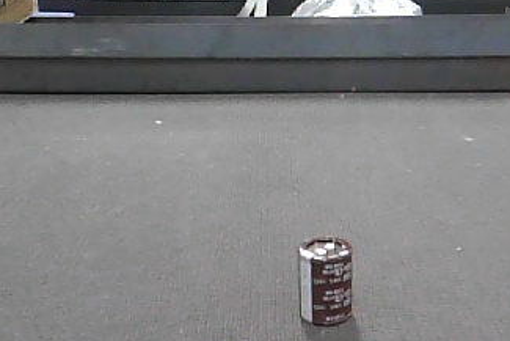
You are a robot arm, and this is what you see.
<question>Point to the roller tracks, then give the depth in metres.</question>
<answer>I don't see any roller tracks in this image.</answer>
